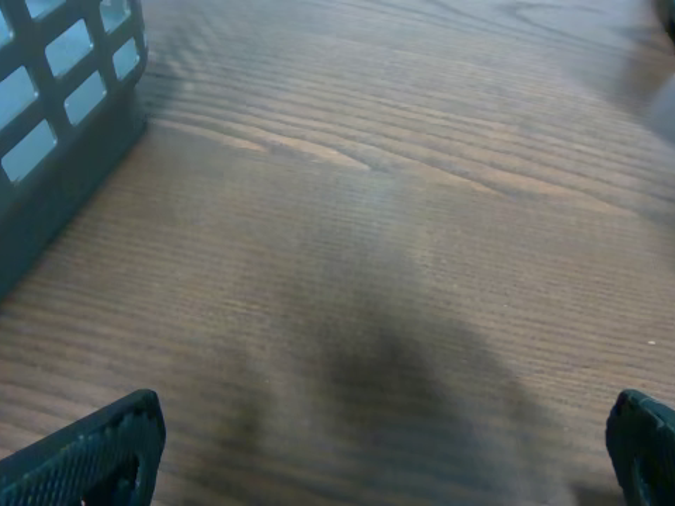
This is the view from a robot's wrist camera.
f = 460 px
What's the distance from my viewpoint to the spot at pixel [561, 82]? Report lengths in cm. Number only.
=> 32.7
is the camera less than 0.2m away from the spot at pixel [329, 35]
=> no
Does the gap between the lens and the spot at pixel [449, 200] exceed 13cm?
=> yes
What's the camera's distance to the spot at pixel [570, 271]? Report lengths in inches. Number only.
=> 8.7
